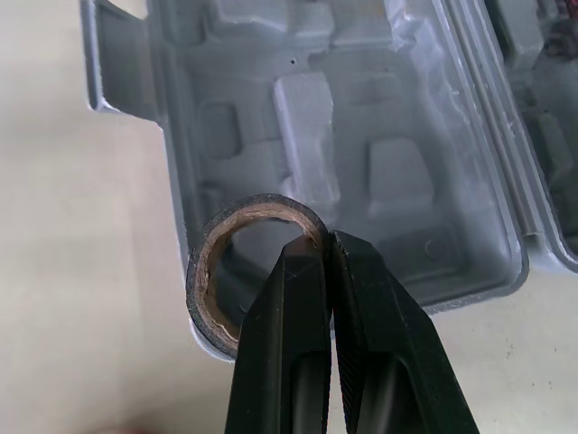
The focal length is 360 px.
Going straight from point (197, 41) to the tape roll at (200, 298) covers 4.1 inches.
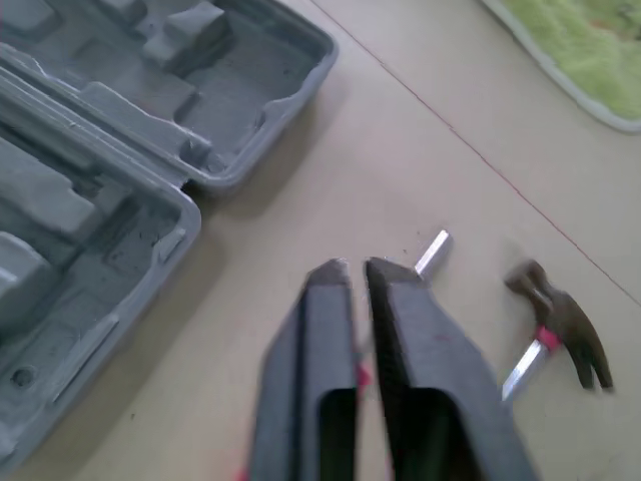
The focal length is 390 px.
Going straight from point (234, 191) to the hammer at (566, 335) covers 7.1 inches.
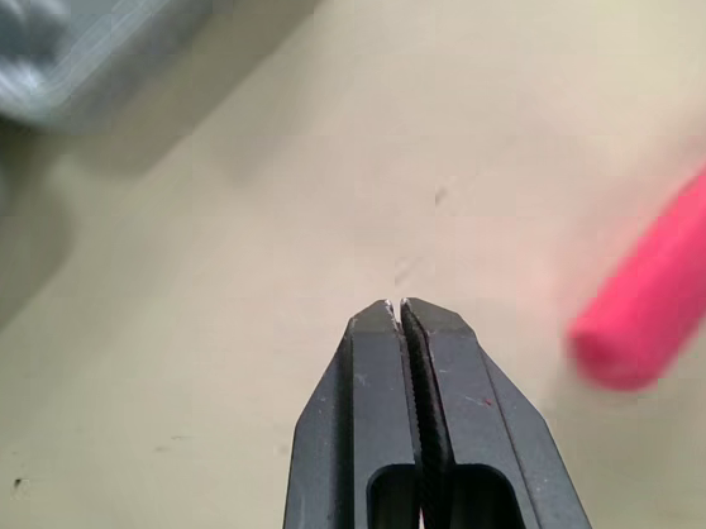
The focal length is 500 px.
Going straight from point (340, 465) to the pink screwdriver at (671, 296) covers 3.6 inches.
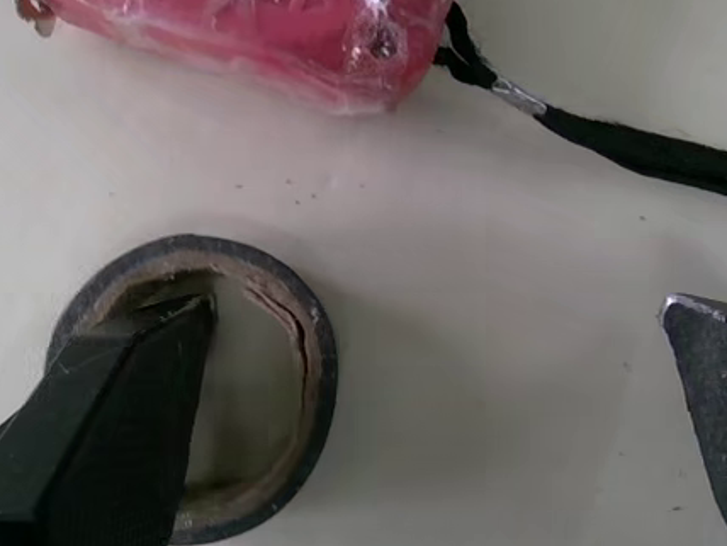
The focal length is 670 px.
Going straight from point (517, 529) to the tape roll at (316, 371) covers 1.5 inches.
